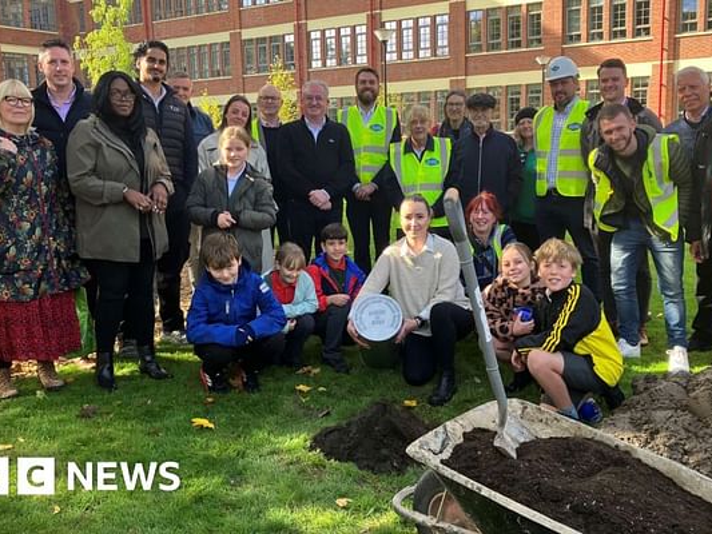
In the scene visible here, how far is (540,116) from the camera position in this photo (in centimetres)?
539

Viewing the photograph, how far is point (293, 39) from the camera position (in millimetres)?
8762

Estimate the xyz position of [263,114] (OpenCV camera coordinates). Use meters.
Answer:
(-0.73, -1.21, 5.89)

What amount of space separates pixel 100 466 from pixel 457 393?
200 centimetres

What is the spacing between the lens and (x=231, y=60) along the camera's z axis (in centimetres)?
907

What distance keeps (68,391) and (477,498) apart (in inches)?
121

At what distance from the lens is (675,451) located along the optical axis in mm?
3170

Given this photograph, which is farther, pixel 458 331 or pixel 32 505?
pixel 458 331

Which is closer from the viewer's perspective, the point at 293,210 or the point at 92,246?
the point at 92,246

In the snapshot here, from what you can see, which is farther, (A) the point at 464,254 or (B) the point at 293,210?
(B) the point at 293,210

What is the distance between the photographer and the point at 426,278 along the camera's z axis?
447 centimetres

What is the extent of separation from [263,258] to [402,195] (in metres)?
1.24

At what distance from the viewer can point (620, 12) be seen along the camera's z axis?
542 centimetres

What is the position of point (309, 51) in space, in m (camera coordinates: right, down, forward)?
(-0.61, -2.83, 9.71)

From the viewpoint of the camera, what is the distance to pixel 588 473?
2349mm

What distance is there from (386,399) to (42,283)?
205 cm

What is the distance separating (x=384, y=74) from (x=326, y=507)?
347 inches

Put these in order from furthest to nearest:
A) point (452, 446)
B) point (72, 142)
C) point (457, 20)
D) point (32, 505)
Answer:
point (457, 20) → point (72, 142) → point (32, 505) → point (452, 446)

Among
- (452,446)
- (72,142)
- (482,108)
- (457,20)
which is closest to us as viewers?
(452,446)

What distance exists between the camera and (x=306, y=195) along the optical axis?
577 centimetres

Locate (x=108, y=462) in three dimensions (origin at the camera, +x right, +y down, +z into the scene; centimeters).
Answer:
(-113, 89, 341)

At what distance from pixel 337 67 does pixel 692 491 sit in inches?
354

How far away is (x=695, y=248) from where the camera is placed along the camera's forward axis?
454 centimetres
